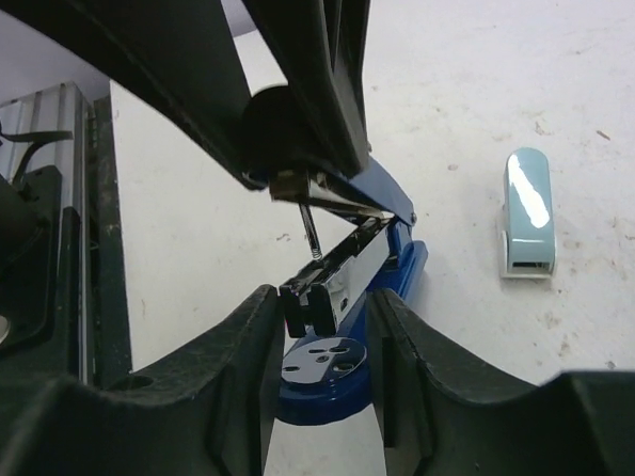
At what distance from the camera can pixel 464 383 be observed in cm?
7.1

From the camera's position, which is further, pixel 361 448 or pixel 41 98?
pixel 41 98

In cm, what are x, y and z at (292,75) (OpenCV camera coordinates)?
(-0.6, -3.8, 10.7)

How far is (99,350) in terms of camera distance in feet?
0.985

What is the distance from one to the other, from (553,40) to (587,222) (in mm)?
243

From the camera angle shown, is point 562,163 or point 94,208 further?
point 94,208

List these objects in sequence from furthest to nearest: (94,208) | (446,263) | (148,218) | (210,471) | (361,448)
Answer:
(94,208) > (148,218) > (446,263) > (361,448) > (210,471)

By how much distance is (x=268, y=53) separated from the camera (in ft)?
1.703

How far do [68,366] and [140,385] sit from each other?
0.248 meters

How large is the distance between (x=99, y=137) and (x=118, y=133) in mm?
42

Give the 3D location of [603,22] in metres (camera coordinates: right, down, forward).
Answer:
(0.275, -0.207, 0.430)

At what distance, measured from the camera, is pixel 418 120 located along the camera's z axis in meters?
0.378

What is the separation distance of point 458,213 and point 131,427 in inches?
10.86

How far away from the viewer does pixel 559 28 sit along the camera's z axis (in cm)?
43.8

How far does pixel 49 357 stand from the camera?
0.934ft

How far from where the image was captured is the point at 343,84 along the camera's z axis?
0.122 meters

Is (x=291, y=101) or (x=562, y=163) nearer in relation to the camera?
(x=291, y=101)

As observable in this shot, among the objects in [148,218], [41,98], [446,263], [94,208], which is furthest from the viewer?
[41,98]

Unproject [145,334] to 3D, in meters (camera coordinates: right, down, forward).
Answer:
(-0.103, 0.058, 0.283)

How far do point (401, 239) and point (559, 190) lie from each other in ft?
0.499

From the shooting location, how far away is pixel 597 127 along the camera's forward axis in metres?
0.328

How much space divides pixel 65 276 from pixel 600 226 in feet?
1.159

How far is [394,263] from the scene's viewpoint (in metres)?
0.205
